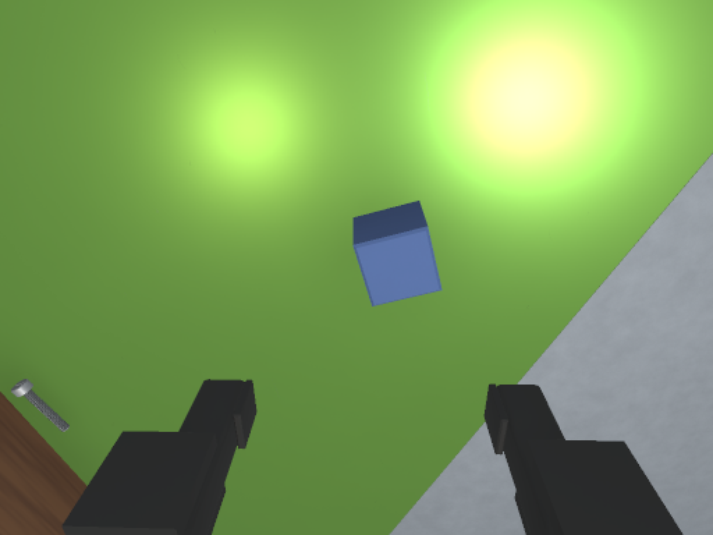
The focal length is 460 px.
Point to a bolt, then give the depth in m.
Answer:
[38, 403], 0.263 m

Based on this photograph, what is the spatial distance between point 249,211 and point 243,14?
0.262 ft

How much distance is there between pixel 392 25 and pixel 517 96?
5.8cm

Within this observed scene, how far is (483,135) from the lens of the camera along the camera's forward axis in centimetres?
19.6

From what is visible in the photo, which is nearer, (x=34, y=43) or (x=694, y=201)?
(x=34, y=43)

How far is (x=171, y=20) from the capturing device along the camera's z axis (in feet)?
0.572

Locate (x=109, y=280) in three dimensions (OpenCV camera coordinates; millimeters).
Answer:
(-124, 7, 230)

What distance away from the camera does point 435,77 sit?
0.184m

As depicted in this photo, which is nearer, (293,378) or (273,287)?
(273,287)

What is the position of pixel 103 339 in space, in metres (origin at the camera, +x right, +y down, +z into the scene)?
(-0.137, 0.039, 0.248)

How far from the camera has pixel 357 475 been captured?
30.3cm

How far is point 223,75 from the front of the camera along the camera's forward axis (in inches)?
7.24

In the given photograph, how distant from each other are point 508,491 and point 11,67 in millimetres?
1595

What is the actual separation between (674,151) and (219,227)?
0.674 ft

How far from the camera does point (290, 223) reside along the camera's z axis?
21.5cm

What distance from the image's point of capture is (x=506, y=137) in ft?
0.642

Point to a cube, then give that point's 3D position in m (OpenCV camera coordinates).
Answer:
[396,254], at (0.016, -0.005, 0.188)

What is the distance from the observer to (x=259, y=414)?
27.6 cm

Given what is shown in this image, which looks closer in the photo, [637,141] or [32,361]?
[637,141]
